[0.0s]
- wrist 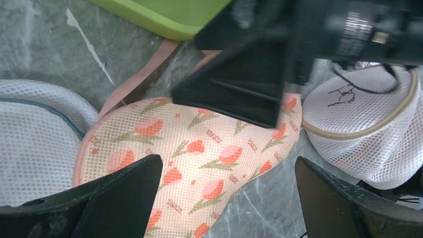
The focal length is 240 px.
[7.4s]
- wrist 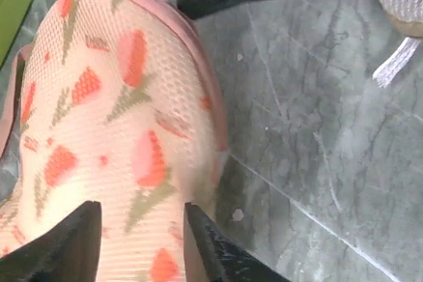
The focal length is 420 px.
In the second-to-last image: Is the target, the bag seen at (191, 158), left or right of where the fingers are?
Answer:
left
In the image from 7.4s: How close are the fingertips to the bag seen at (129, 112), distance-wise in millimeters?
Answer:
The fingertips are 64 mm from the bag seen at (129, 112).
